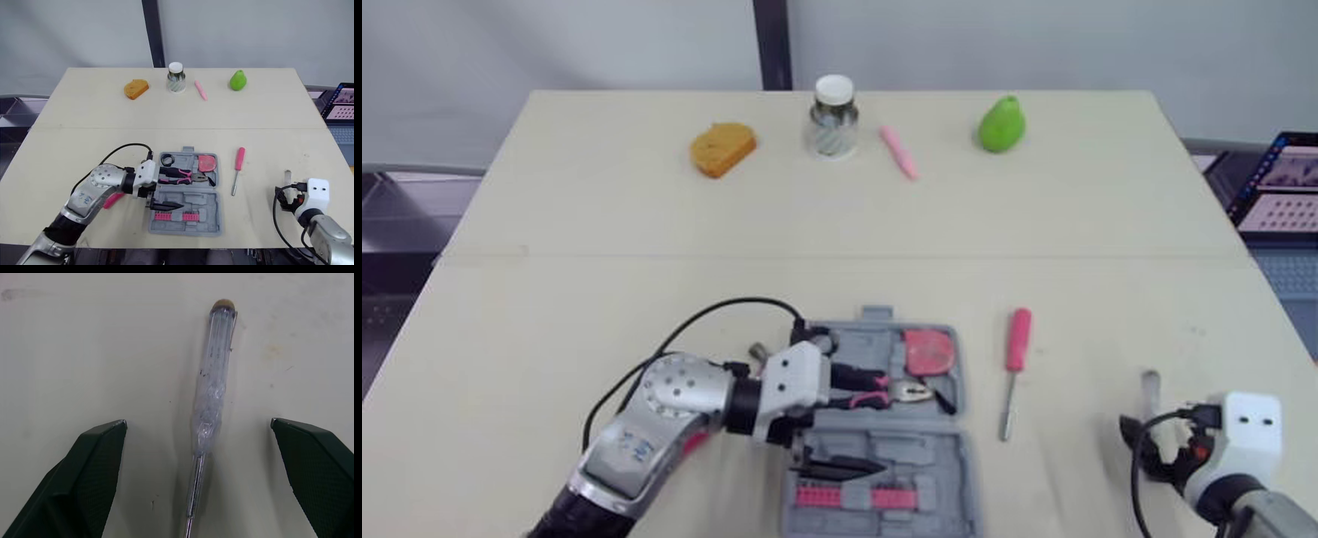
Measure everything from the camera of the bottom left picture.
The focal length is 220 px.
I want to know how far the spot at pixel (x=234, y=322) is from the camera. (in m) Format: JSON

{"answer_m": 0.123}

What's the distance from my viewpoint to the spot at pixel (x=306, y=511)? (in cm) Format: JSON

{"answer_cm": 7.6}

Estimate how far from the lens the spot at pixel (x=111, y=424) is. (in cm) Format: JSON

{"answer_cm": 9.2}

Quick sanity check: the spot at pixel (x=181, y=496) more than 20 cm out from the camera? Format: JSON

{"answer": false}

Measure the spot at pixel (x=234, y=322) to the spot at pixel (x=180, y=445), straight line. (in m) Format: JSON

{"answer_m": 0.075}

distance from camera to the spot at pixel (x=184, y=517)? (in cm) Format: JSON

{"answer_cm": 9.6}

